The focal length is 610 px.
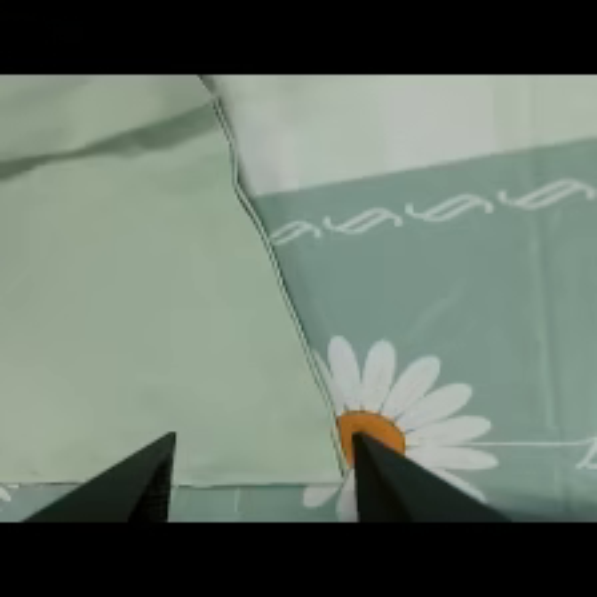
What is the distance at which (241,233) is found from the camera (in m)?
0.290

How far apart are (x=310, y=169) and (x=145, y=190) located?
8.4cm

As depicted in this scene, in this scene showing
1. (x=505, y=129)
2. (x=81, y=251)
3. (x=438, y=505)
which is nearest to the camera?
(x=438, y=505)

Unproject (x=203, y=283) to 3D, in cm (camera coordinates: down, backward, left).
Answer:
(-2.4, -30.7, 2.8)

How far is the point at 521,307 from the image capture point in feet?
0.852

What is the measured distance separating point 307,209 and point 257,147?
0.115ft

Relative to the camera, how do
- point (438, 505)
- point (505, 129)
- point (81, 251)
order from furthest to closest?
point (81, 251) > point (505, 129) > point (438, 505)

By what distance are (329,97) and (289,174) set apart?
37 millimetres

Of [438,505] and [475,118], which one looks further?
[475,118]

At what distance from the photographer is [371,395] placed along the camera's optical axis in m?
0.302

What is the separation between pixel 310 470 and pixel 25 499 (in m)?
0.227

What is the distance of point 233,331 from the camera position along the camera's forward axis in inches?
12.32

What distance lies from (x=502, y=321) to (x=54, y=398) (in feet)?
0.866

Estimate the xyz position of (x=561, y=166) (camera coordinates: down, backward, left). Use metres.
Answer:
(-0.063, -0.234, -0.115)

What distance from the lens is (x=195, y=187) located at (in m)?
0.289

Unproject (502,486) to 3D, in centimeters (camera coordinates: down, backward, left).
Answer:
(7.5, -29.9, -11.9)

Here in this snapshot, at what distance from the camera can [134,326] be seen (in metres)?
0.333

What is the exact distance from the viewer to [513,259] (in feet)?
0.830

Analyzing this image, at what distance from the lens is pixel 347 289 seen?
0.283 m

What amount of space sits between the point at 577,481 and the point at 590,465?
0.034ft

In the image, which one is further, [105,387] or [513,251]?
[105,387]

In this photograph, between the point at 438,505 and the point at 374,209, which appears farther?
the point at 374,209

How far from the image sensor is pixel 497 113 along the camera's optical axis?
0.234 metres
